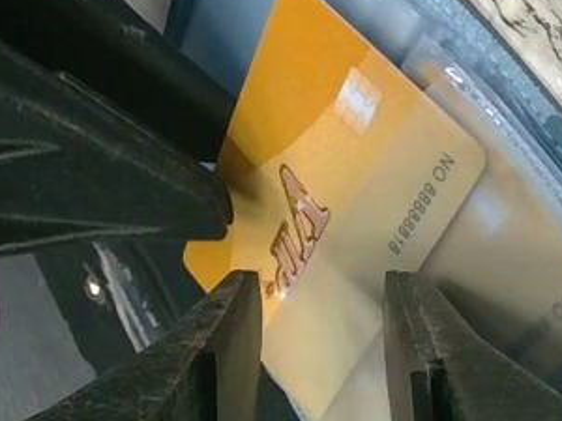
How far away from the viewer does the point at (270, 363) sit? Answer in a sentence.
It's about 18.9 cm away.
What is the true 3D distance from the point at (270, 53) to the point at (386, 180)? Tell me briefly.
Close to 3.7 cm.
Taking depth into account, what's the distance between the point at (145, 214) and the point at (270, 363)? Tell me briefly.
Approximately 4.7 cm.
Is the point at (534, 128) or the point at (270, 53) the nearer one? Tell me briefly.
Closer: the point at (534, 128)
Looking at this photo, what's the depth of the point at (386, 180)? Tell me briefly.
Maybe 14.8 cm.
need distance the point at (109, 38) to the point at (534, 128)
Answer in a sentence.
It comes to 9.1 cm.
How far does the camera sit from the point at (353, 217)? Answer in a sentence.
I'd estimate 15.6 cm.
